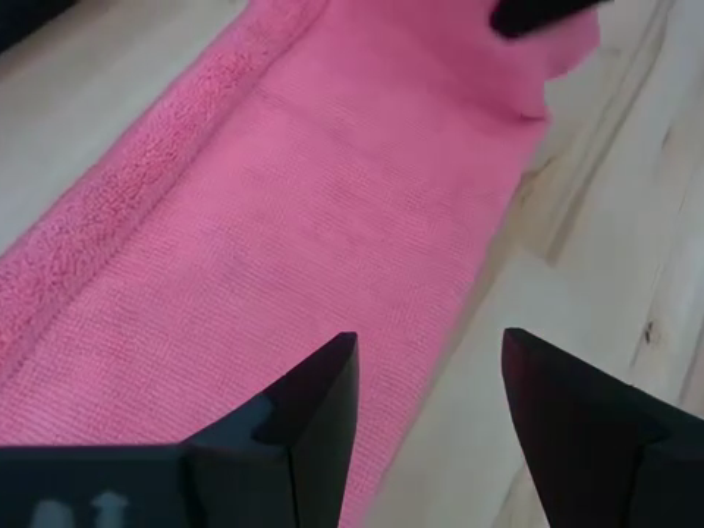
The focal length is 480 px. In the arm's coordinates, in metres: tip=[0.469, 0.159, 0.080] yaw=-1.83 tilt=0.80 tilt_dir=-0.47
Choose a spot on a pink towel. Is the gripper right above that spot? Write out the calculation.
Pink towel: at (280, 219)
Where the gripper would land: (367, 404)
Error right in the picture ~ -0.038 m
Error up in the picture ~ 0.074 m
Picture right, in the arm's axes = (cos(yaw), sin(yaw)) = (cos(-1.83), sin(-1.83)) = (-0.256, -0.967)
Picture up, in the arm's axes = (-sin(yaw), cos(yaw)) = (0.967, -0.256)
Move = error right * picture right + error up * picture up = -0.038 * (-0.256, -0.967) + 0.074 * (0.967, -0.256) = (0.081, 0.018) m
Target = tip + move = (0.469, 0.159) + (0.081, 0.018) = (0.550, 0.177) m
Distance to move = sqrt(0.081**2 + 0.018**2) = 0.083 m
Lined up (within 0.02 m)? 0.083 >= 0.02, so no
